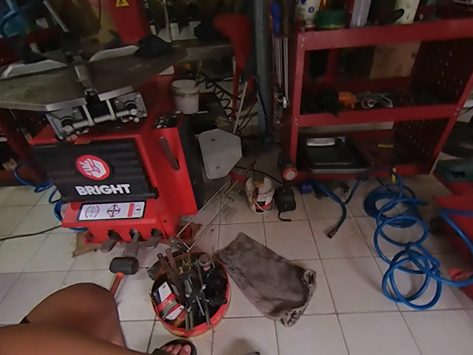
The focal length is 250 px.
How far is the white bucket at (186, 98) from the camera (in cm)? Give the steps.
Edge pixels: (185, 79), (185, 114)
Physical size ≈ 15.7 cm
Apparent size = 114 - 79 = 35 px
Distance from the camera = focal length · physical size / apparent size = 250 · 15.7 / 35 = 112.1 cm
